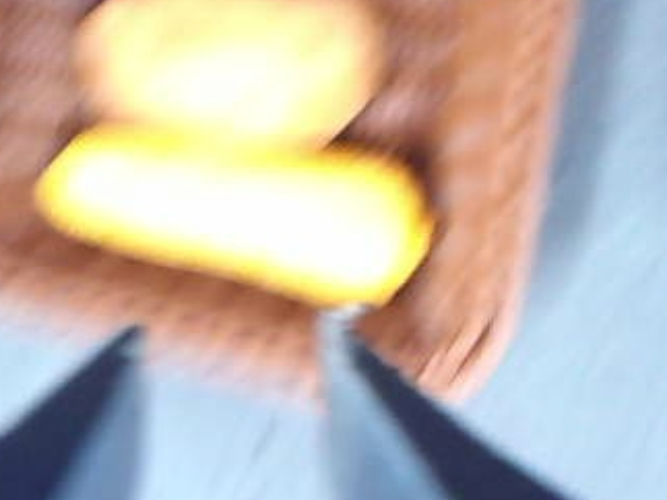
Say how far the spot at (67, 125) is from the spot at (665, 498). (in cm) Roughly 24.8 centimetres
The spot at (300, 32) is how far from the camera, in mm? Roughly 282 millimetres
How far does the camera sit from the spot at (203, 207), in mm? Roughly 301 millimetres
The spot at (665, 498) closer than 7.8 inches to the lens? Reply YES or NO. NO
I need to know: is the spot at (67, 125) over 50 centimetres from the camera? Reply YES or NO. NO
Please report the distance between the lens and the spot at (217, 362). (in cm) Roughly 28.0 centimetres
